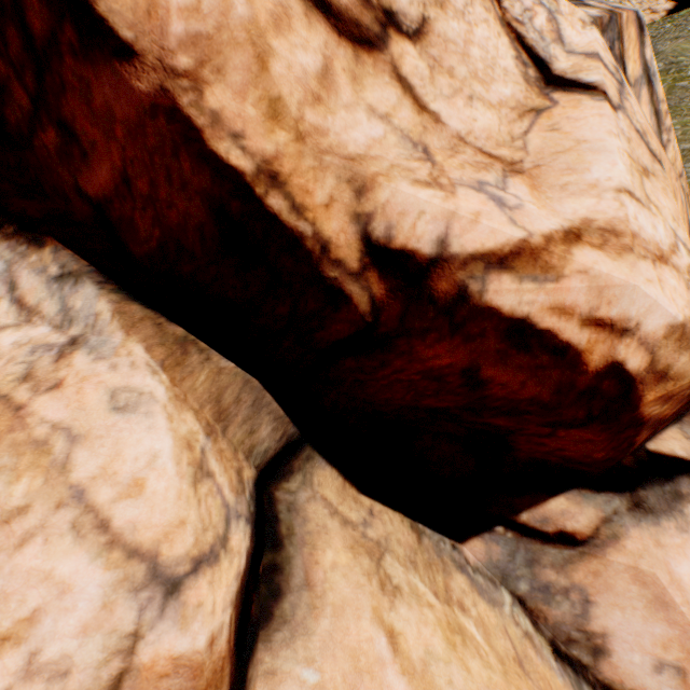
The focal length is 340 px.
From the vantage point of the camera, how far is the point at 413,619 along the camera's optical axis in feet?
11.8

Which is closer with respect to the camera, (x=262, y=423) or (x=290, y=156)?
(x=290, y=156)

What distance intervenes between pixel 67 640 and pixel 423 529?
4.10 metres

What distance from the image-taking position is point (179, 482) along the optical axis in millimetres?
2852

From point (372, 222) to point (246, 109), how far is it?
4.98 ft

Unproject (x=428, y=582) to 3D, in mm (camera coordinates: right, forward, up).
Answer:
(999, 4125, -2842)

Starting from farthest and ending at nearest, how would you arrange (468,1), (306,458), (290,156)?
(468,1) > (306,458) > (290,156)

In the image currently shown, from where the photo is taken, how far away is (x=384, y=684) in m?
3.14

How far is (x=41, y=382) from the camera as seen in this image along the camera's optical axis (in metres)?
3.00

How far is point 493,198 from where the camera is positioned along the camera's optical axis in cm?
374

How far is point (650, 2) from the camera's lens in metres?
58.1

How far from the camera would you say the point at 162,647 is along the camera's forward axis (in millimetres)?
2209

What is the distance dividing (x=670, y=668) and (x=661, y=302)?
163 inches

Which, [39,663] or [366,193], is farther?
[366,193]

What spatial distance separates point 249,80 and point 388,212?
1700mm

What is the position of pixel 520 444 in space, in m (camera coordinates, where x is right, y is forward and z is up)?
(2.33, 4.59, -1.33)

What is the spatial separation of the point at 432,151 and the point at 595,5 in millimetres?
7357

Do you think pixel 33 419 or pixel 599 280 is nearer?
pixel 33 419

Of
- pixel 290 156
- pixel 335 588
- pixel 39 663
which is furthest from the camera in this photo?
pixel 335 588

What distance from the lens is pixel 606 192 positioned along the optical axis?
4102mm

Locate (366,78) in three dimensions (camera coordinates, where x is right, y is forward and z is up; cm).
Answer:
(23, 385, 298)

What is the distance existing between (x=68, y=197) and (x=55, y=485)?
3.01m

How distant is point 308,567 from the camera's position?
3688 mm
